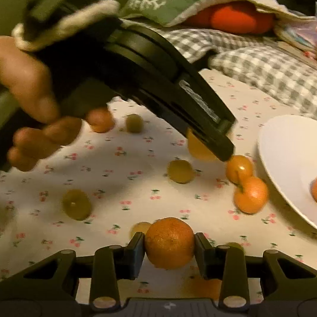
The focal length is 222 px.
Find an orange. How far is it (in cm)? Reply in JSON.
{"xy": [169, 242], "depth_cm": 12.5}
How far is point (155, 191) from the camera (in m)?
0.238
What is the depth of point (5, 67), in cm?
7.6
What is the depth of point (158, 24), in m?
0.503
